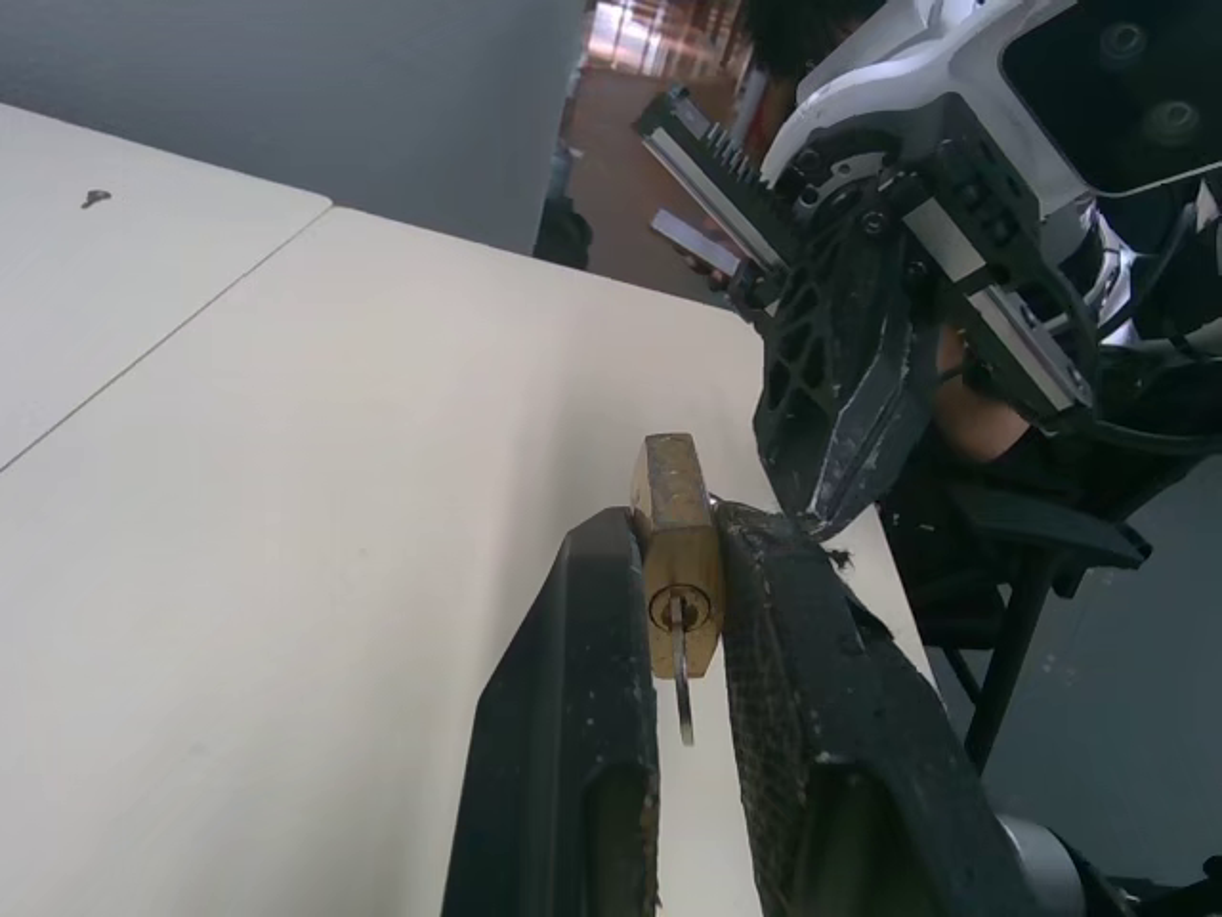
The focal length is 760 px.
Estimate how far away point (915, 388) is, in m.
0.134
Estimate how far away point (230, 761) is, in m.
0.204
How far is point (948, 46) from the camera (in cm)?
15.3
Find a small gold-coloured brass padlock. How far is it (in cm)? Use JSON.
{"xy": [676, 558], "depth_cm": 9.5}
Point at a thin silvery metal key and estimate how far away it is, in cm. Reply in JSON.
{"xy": [682, 692], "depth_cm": 9.8}
